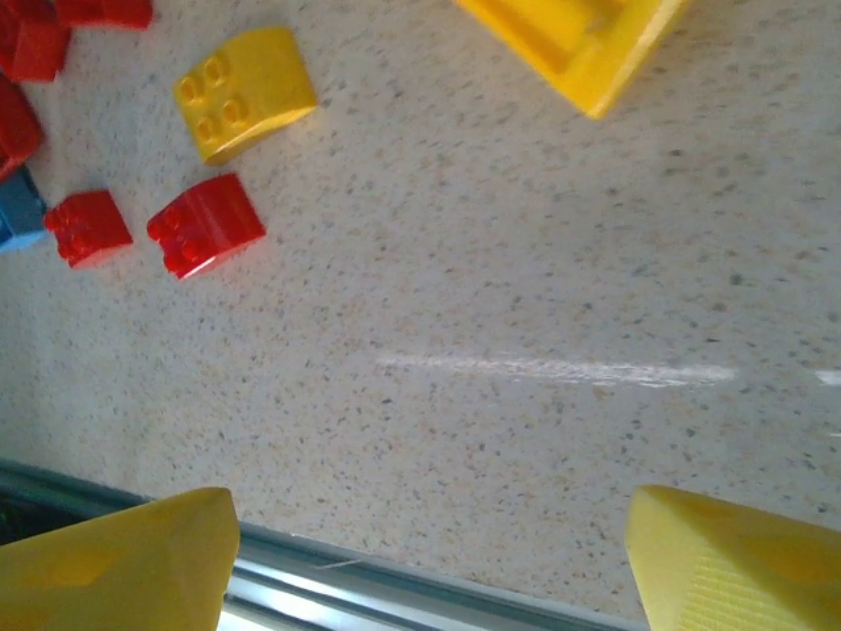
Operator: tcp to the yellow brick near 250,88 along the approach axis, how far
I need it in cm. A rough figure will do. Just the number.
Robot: 14
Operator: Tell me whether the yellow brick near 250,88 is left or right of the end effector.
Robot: left
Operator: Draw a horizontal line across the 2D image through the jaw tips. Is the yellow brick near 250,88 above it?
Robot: yes
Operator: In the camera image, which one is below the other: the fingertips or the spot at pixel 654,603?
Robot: the spot at pixel 654,603
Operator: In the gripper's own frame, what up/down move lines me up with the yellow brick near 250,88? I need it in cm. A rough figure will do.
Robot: 7 up
